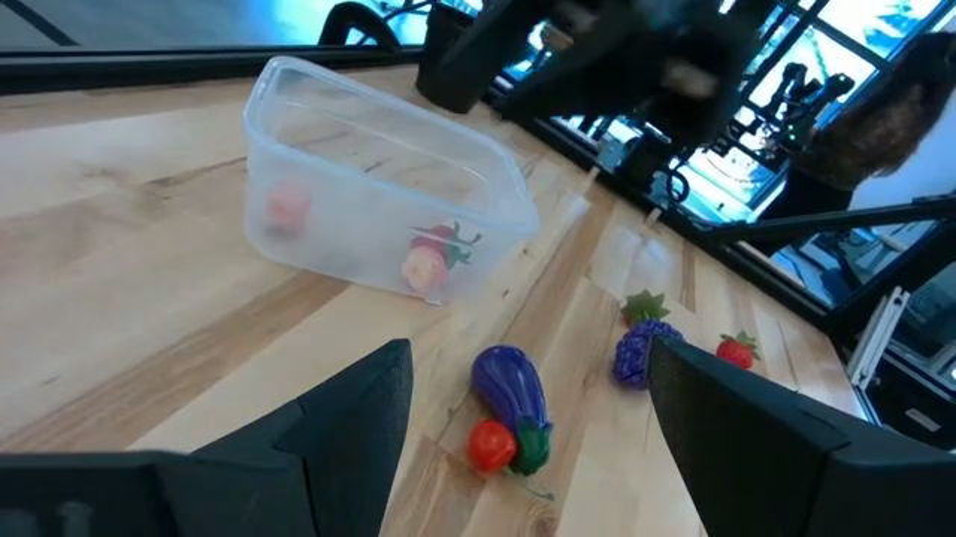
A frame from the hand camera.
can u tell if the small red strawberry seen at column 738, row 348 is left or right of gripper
Right.
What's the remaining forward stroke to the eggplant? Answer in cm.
14.1 centimetres.
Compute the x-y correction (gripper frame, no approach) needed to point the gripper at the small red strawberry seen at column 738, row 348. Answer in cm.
Right: 23.1 centimetres, down: 16.7 centimetres.
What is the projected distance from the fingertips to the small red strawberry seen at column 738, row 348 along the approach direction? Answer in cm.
30.8 centimetres.
